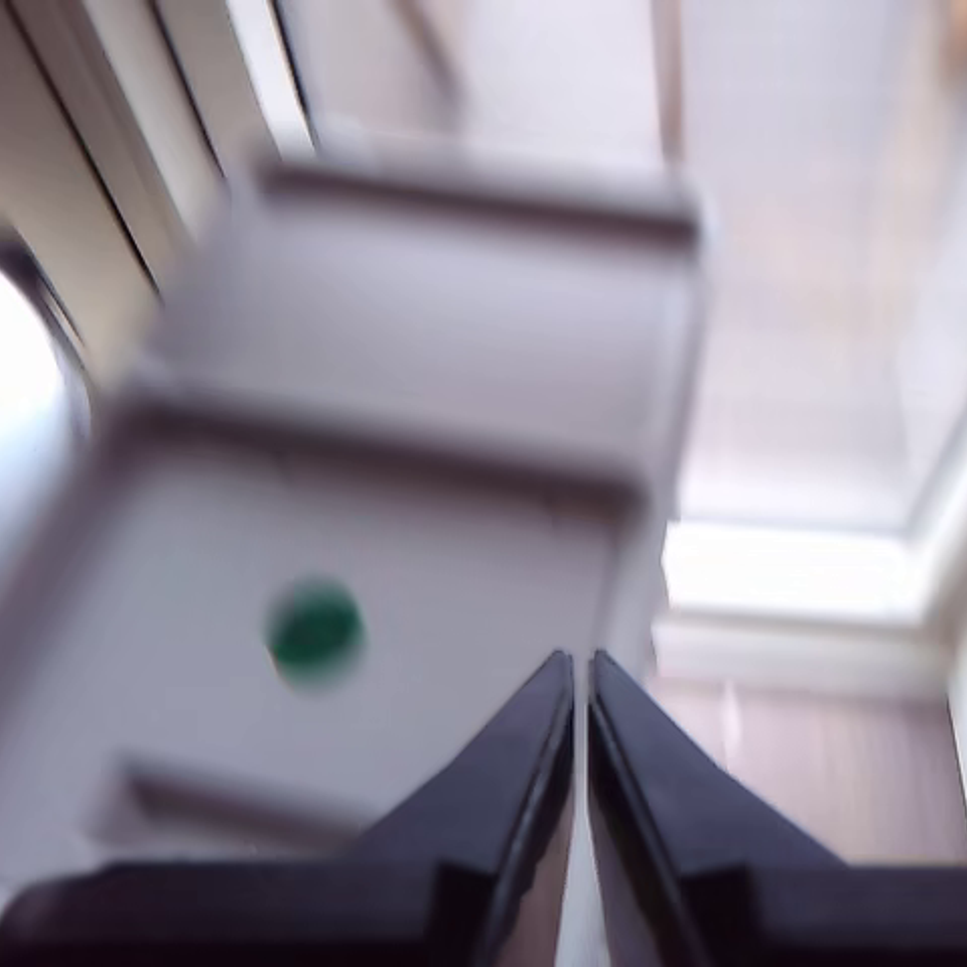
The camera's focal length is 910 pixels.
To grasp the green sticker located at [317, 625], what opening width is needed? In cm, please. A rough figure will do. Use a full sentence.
The green sticker located at [317, 625] has a width of 3 cm.
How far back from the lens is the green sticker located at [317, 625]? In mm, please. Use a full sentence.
The green sticker located at [317, 625] is at a depth of 338 mm.
